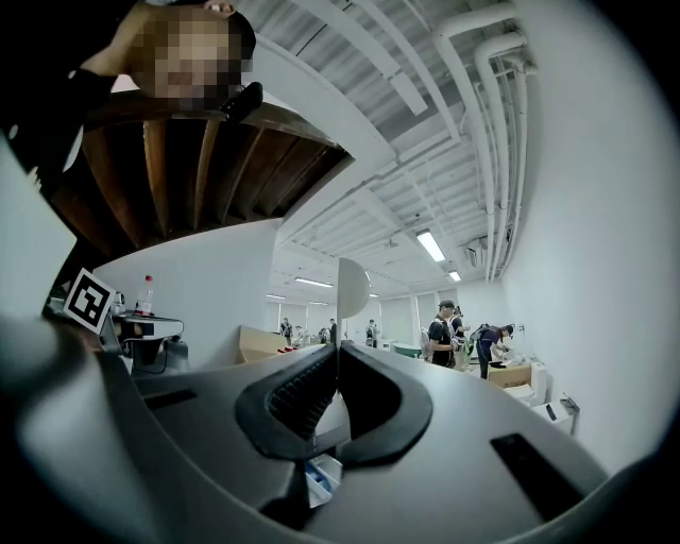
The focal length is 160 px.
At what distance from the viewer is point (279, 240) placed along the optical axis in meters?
2.27

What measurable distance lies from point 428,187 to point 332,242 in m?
1.80

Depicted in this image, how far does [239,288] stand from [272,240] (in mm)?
720

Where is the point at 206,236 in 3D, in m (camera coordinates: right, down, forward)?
(-1.334, -0.300, 1.291)

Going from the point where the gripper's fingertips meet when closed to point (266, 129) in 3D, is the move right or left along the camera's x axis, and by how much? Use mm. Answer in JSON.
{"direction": "left", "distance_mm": 445}

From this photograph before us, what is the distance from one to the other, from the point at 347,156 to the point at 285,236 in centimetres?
138.8

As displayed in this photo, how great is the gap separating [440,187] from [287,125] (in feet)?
5.55

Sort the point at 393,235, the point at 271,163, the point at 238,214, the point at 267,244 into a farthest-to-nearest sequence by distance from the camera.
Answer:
1. the point at 393,235
2. the point at 267,244
3. the point at 238,214
4. the point at 271,163

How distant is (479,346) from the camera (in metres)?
2.79

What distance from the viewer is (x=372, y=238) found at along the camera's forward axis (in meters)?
2.70

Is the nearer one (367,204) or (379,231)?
(367,204)

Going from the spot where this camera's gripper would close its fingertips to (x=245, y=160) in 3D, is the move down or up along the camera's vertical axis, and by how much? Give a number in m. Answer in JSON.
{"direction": "up", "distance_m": 0.702}

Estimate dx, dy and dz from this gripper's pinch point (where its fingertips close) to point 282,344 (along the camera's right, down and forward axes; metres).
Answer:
(-0.655, 0.812, 1.503)

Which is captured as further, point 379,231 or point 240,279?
point 379,231

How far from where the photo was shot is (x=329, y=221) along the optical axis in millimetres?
2273

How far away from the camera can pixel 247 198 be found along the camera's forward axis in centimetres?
128.1

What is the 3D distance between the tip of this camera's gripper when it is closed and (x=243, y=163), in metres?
1.15

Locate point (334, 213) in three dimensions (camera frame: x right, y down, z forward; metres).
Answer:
(-0.104, -0.728, 2.099)

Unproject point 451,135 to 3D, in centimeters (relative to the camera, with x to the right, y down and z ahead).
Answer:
(71.8, -86.5, 75.2)

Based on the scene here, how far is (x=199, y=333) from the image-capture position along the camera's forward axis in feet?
3.62

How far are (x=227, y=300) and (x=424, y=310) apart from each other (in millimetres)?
4899

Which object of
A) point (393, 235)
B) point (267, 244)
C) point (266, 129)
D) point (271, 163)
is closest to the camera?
point (266, 129)

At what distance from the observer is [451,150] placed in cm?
111.3

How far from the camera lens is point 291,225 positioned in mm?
1942

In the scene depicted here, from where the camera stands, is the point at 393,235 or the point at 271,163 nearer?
the point at 271,163

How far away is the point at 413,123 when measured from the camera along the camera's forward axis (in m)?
0.84

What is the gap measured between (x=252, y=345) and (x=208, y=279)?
0.76m
